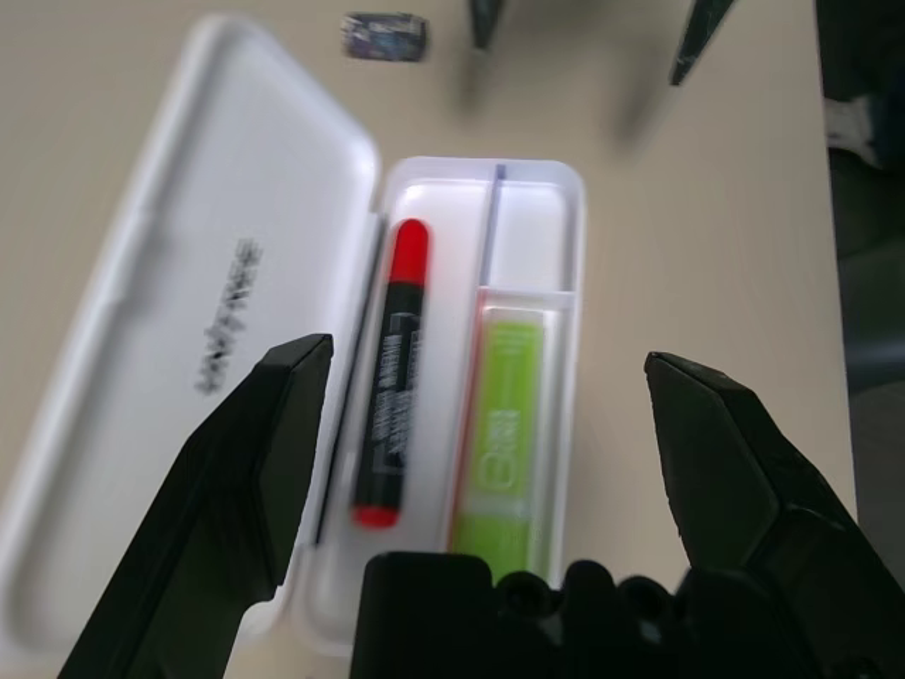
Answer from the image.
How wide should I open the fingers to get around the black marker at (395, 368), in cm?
1.5
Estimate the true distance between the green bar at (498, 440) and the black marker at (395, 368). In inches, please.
1.9
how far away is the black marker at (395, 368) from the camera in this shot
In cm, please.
21.4
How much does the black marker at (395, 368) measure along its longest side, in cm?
12.4
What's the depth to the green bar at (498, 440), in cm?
20.2
